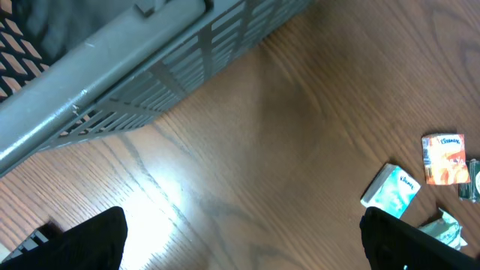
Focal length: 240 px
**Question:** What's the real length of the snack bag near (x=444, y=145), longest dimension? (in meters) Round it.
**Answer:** 0.07

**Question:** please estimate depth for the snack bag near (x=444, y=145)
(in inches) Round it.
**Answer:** 14

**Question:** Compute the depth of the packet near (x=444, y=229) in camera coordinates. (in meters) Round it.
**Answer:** 0.36

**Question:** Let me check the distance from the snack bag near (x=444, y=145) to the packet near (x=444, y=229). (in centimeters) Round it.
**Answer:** 12

